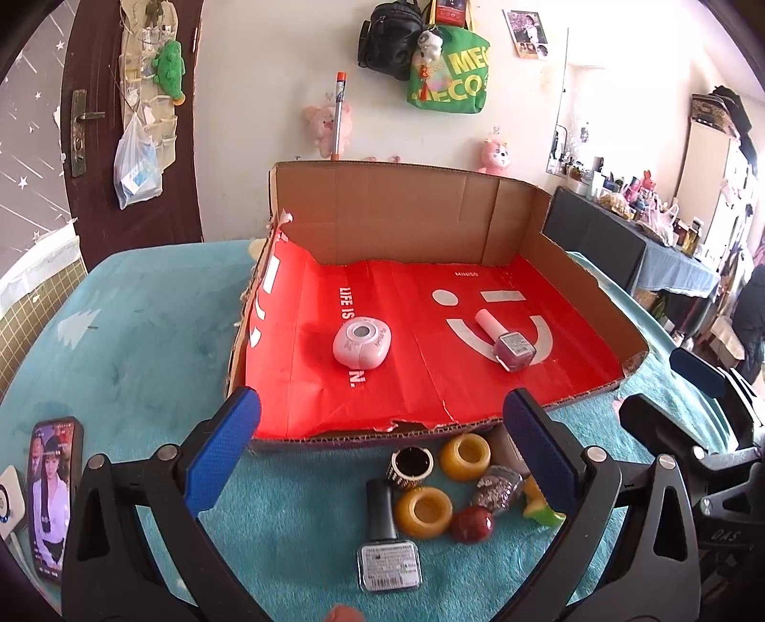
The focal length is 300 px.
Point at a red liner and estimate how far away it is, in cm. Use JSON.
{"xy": [421, 383], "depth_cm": 23.9}
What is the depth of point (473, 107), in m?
0.963
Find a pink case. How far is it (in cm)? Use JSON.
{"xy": [362, 342], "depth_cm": 23.9}
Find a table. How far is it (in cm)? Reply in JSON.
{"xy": [134, 345], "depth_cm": 23.0}
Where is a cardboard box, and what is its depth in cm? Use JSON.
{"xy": [416, 230], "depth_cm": 37.7}
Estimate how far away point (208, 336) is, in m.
0.260
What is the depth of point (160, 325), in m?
0.260
